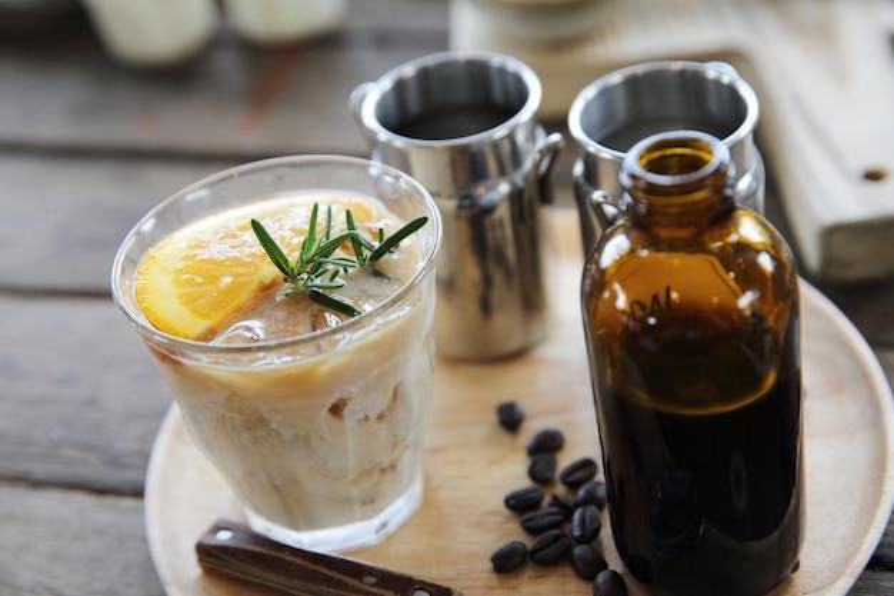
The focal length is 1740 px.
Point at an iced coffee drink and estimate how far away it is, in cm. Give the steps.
Position in the image: (297, 343)
Edges: (249, 166), (352, 549)
Span in the image = sqrt((352 - 249)^2 + (549 - 166)^2) = 397 px
Real span ≈ 10.1 cm
Depth = focal length * real span / span in the image = 1740 * 10.1 / 397 = 44.3 cm
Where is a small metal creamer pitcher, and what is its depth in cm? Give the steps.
Position in the image: (473, 189)
Edges: (444, 52), (510, 355)
Span in the image = sqrt((510 - 444)^2 + (355 - 52)^2) = 310 px
Real span ≈ 9.2 cm
Depth = focal length * real span / span in the image = 1740 * 9.2 / 310 = 51.6 cm
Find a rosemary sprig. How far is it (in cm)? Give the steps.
Position in the image: (323, 259)
Edges: (276, 266), (427, 220)
Span in the image = sqrt((427 - 276)^2 + (266 - 220)^2) = 158 px
Real span ≈ 3.9 cm
Depth = focal length * real span / span in the image = 1740 * 3.9 / 158 = 42.9 cm
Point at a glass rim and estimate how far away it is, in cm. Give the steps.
Position in the image: (286, 340)
Edges: (112, 298), (440, 220)
Span in the image = sqrt((440 - 112)^2 + (298 - 220)^2) = 337 px
Real span ≈ 8.2 cm
Depth = focal length * real span / span in the image = 1740 * 8.2 / 337 = 42.3 cm
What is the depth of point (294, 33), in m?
0.718
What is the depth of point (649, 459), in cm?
41.0
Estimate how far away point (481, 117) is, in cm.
53.5
